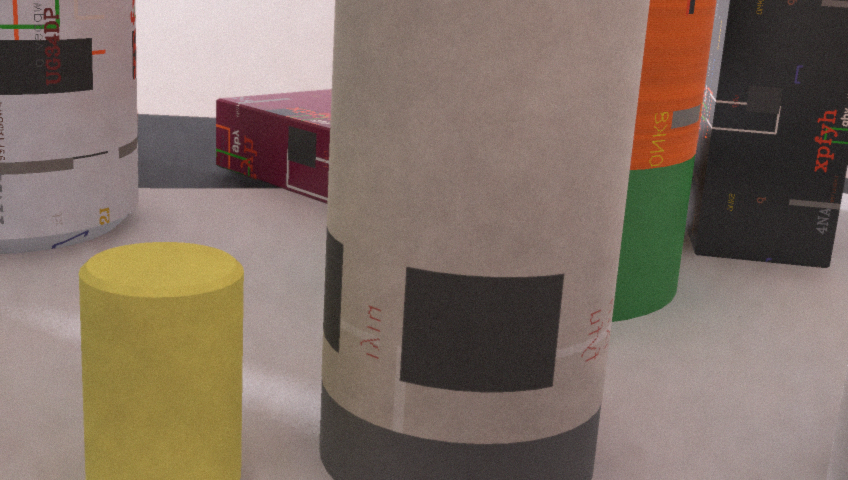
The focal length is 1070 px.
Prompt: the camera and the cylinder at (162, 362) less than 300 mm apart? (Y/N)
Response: Y.

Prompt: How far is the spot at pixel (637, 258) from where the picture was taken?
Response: 272 mm.

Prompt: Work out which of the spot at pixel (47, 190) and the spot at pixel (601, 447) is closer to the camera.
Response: The spot at pixel (601, 447).

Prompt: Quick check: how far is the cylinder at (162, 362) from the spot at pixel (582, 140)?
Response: 73 mm.

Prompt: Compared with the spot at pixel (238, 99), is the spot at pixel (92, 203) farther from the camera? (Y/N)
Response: N.

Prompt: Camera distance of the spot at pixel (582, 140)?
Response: 163 mm.

